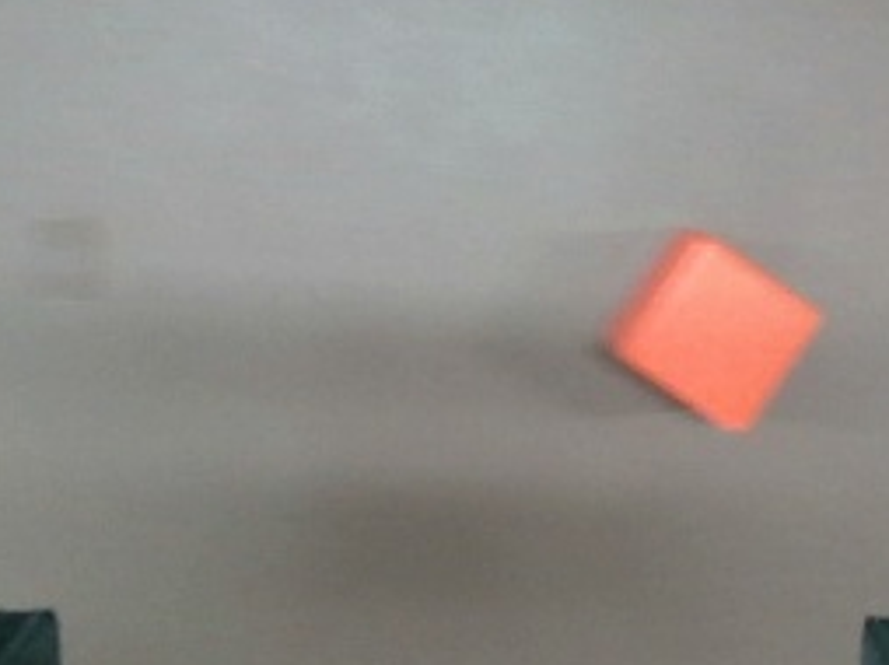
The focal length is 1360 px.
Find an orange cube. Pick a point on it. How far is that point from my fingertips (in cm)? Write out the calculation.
Where the fingertips would meet: at (464, 647), depth ≈ 16.4 cm
Orange cube: at (715, 327), depth ≈ 45.8 cm
Ahead = object depth - fingertip depth = 45.8 - 16.4 = 29.4 cm
Right of the fingertips ≈ 6.6 cm
Down from the fingertips ≈ 0.3 cm
Distance = √(ahead² + right² + down²) = √(29.4² + 6.6² + 0.3²) = 30.1 cm
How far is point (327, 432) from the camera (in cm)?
49.1
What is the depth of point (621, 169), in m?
0.501
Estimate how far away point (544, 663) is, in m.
0.499
